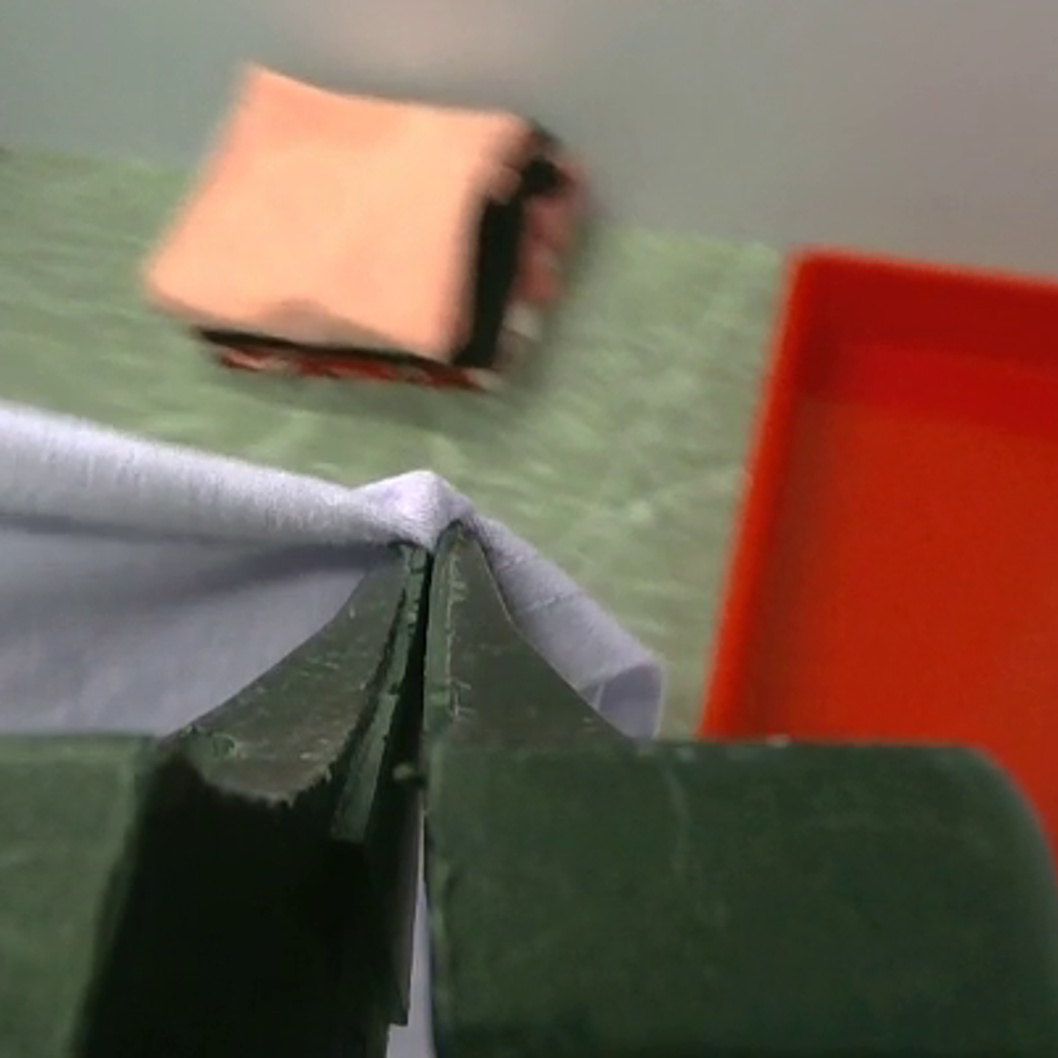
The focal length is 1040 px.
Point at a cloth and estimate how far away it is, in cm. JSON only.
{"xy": [348, 222], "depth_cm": 73.8}
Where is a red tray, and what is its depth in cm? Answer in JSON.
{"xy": [1014, 538], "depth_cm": 66.7}
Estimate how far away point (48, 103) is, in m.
0.995
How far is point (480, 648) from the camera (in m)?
0.097
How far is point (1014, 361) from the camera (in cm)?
73.0
